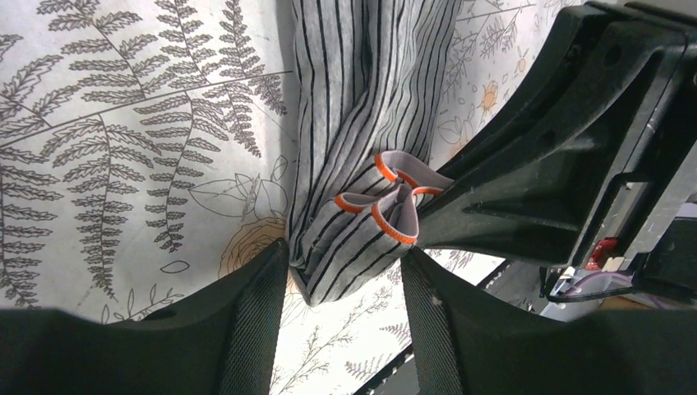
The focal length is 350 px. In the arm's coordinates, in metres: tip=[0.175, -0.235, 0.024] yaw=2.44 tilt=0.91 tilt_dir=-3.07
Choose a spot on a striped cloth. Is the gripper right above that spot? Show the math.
Striped cloth: at (371, 43)
Spot straight below the gripper: (345, 245)
Error right in the image ≈ 0.017 m
Error up in the image ≈ 0.082 m
Image right, in the arm's axes = (cos(yaw), sin(yaw)) = (cos(2.44), sin(2.44)) = (-0.764, 0.645)
Image up, in the arm's axes = (-sin(yaw), cos(yaw)) = (-0.645, -0.764)
Move = error right × image right + error up × image up = 0.017 × (-0.764, 0.645) + 0.082 × (-0.645, -0.764) = (-0.066, -0.052) m
Target = tip + move = (0.175, -0.235) + (-0.066, -0.052) = (0.109, -0.287) m
Distance to move = √((-0.066)² + (-0.052)²) = 0.084 m
Lined up (within 0.02 m)? 0.084 ≥ 0.02, so no
